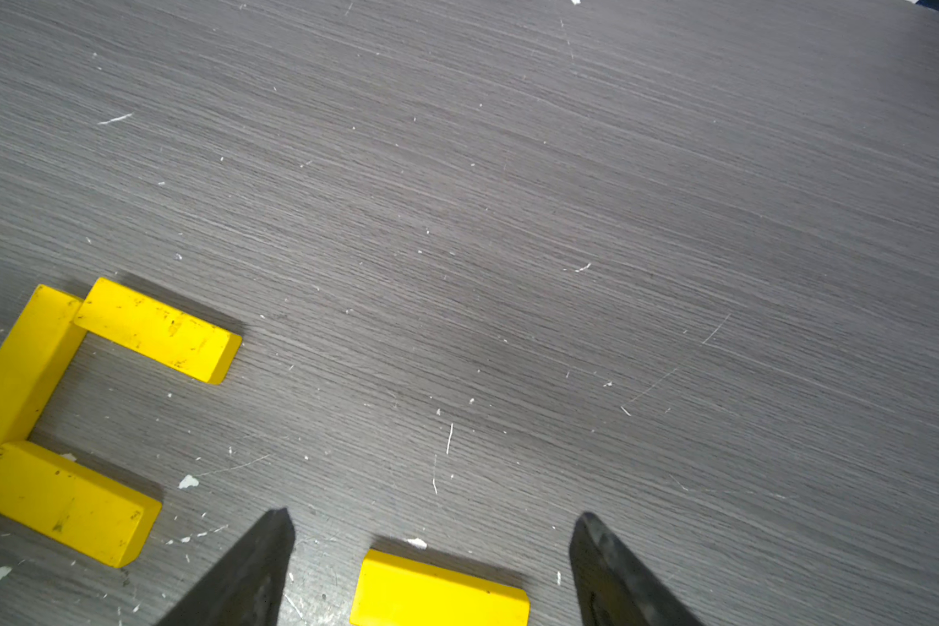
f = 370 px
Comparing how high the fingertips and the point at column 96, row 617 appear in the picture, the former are higher.
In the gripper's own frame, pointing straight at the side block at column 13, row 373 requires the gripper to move down.
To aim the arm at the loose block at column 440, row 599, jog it 4 mm to the left and 116 mm down.
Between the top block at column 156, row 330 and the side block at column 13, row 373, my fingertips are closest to the top block.
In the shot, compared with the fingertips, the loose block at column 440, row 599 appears lower.
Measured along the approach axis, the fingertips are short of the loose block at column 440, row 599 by 46 mm.
